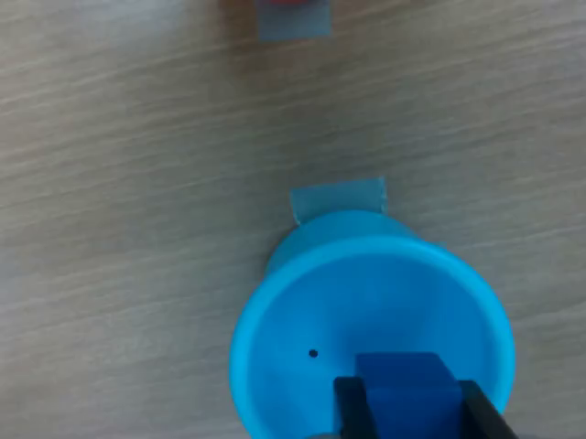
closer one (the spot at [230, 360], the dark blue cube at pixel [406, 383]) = the dark blue cube at pixel [406, 383]
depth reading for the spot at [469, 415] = 14.2 centimetres
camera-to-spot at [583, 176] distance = 25.6 centimetres
